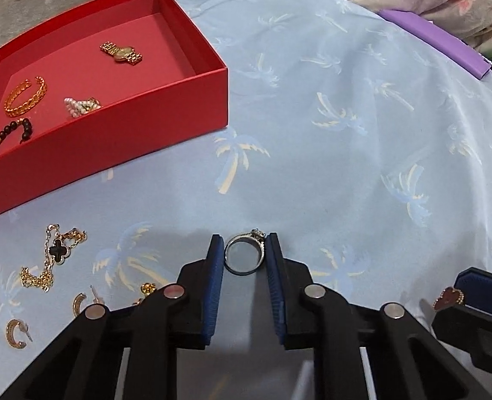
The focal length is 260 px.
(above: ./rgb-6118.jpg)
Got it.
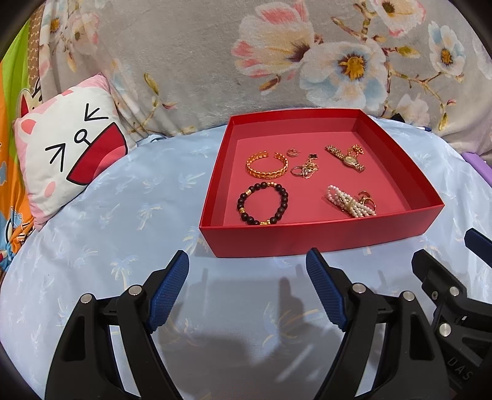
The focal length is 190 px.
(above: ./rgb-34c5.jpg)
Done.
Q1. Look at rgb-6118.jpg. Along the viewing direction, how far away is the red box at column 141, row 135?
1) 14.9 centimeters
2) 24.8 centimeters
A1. 1) 14.9 centimeters

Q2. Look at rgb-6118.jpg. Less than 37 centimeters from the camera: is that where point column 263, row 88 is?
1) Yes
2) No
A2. 1) Yes

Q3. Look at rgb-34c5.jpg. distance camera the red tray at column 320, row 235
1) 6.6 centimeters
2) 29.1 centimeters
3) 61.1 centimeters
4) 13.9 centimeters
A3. 4) 13.9 centimeters

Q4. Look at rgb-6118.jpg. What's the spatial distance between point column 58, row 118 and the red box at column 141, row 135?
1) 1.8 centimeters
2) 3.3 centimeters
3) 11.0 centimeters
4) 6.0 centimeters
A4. 3) 11.0 centimeters

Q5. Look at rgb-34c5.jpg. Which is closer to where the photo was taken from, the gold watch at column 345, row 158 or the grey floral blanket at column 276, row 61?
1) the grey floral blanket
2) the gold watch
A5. 2) the gold watch

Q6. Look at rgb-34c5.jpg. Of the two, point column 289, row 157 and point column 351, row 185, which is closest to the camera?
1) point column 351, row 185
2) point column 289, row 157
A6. 1) point column 351, row 185

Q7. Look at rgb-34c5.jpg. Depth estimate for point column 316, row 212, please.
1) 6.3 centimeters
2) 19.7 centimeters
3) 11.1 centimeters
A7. 2) 19.7 centimeters

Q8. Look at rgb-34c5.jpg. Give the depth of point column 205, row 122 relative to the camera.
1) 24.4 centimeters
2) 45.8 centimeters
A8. 2) 45.8 centimeters

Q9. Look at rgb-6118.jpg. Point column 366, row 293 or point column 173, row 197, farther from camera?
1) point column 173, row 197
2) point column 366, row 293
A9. 1) point column 173, row 197

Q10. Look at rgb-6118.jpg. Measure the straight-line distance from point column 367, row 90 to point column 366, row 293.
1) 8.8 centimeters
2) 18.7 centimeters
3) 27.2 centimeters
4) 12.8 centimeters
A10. 2) 18.7 centimeters

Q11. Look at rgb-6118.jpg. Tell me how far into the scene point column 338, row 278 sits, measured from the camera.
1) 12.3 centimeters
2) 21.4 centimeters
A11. 1) 12.3 centimeters

